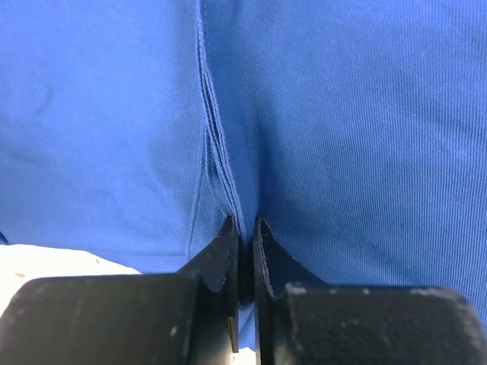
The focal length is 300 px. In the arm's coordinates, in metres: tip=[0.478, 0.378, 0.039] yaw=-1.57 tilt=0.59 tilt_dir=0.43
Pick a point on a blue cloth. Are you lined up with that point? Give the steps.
Blue cloth: pixel (157, 118)
Where the gripper would land: (249, 219)
Offset right in the image ≈ -0.049 m
Offset up in the image ≈ 0.048 m
Image right, in the arm's axes = (cos(yaw), sin(yaw)) = (cos(-1.57), sin(-1.57)) = (0.001, -1.000)
Image up, in the arm's axes = (-sin(yaw), cos(yaw)) = (1.000, 0.001)
Move = offset right * image right + offset up * image up = -0.049 * (0.001, -1.000) + 0.048 * (1.000, 0.001) = (0.048, 0.049) m
Target = tip + move = (0.478, 0.378) + (0.048, 0.049) = (0.526, 0.427) m
Distance to move = sqrt(0.048^2 + 0.049^2) = 0.069 m
Lined up (within 0.02 m)? 0.069 >= 0.02, so no
